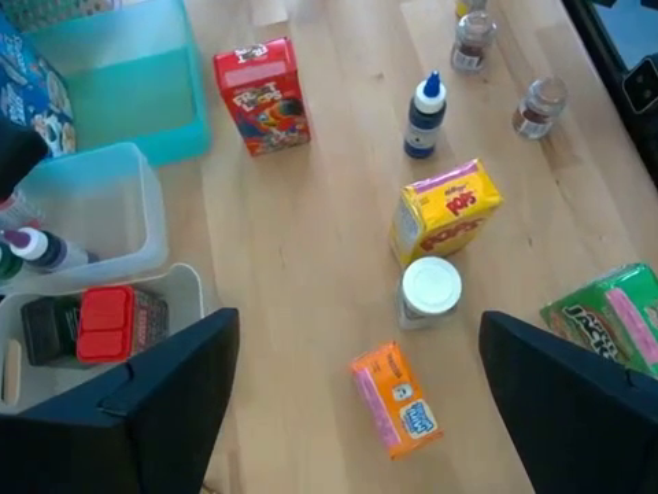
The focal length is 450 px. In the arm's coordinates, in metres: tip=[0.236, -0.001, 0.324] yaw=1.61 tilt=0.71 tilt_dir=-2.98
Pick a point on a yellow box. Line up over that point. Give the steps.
Yellow box: at (447, 203)
Where the gripper would land: (364, 384)
Gap right in the picture ≈ 0.068 m
Gap up in the picture ≈ 0.132 m
Picture right, in the arm's axes = (cos(yaw), sin(yaw)) = (cos(1.61), sin(1.61)) = (-0.039, 0.999)
Picture up, in the arm's axes = (-sin(yaw), cos(yaw)) = (-0.999, -0.039)
Move = gap right × picture right + gap up × picture up = 0.068 × (-0.039, 0.999) + 0.132 × (-0.999, -0.039) = (-0.135, 0.063) m
Goal = tip + move = (0.236, -0.001) + (-0.135, 0.063) = (0.101, 0.062) m
Distance to move = √((-0.135)² + 0.063²) = 0.149 m
Lined up before the move (within 0.02 m)? 0.149 ≥ 0.02, so no
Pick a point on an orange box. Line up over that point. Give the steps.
Orange box: at (387, 383)
Where the gripper would land: (364, 384)
Gap right in the picture ≈ 0.016 m
Gap up in the picture ≈ 0.000 m
Picture right, in the arm's axes = (cos(yaw), sin(yaw)) = (cos(1.61), sin(1.61)) = (-0.039, 0.999)
Picture up, in the arm's axes = (-sin(yaw), cos(yaw)) = (-0.999, -0.039)
Move = gap right × picture right + gap up × picture up = 0.016 × (-0.039, 0.999) + 0.000 × (-0.999, -0.039) = (-0.001, 0.016) m
Goal = tip + move = (0.236, -0.001) + (-0.001, 0.016) = (0.235, 0.015) m
Distance to move = √((-0.001)² + 0.016²) = 0.016 m
Lined up before the move (within 0.02 m)? 0.016 < 0.02, so yes
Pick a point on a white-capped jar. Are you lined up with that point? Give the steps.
White-capped jar: at (429, 287)
Where the gripper would land: (364, 384)
Gap right in the picture ≈ 0.053 m
Gap up in the picture ≈ 0.072 m
Picture right, in the arm's axes = (cos(yaw), sin(yaw)) = (cos(1.61), sin(1.61)) = (-0.039, 0.999)
Picture up, in the arm's axes = (-sin(yaw), cos(yaw)) = (-0.999, -0.039)
Move = gap right × picture right + gap up × picture up = 0.053 × (-0.039, 0.999) + 0.072 × (-0.999, -0.039) = (-0.074, 0.050) m
Goal = tip + move = (0.236, -0.001) + (-0.074, 0.050) = (0.162, 0.049) m
Distance to move = √((-0.074)² + 0.050²) = 0.089 m
Lined up (within 0.02 m)? 0.089 ≥ 0.02, so no
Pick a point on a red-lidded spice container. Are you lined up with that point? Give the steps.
Red-lidded spice container: at (125, 314)
Where the gripper would land: (364, 384)
Gap right in the picture ≈ -0.204 m
Gap up in the picture ≈ 0.061 m
Picture right, in the arm's axes = (cos(yaw), sin(yaw)) = (cos(1.61), sin(1.61)) = (-0.039, 0.999)
Picture up, in the arm's axes = (-sin(yaw), cos(yaw)) = (-0.999, -0.039)
Move = gap right × picture right + gap up × picture up = -0.204 × (-0.039, 0.999) + 0.061 × (-0.999, -0.039) = (-0.053, -0.206) m
Goal = tip + move = (0.236, -0.001) + (-0.053, -0.206) = (0.183, -0.207) m
Distance to move = √((-0.053)² + (-0.206)²) = 0.213 m
Lined up (within 0.02 m)? 0.213 ≥ 0.02, so no
